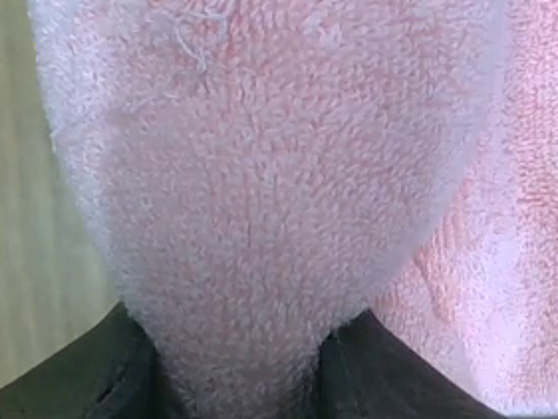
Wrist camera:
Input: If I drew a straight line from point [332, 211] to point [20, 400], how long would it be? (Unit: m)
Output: 0.050
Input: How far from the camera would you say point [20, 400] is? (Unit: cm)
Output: 8.3
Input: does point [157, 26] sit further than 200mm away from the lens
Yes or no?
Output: No.
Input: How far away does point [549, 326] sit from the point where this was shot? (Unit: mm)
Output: 167
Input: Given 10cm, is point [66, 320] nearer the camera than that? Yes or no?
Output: No.
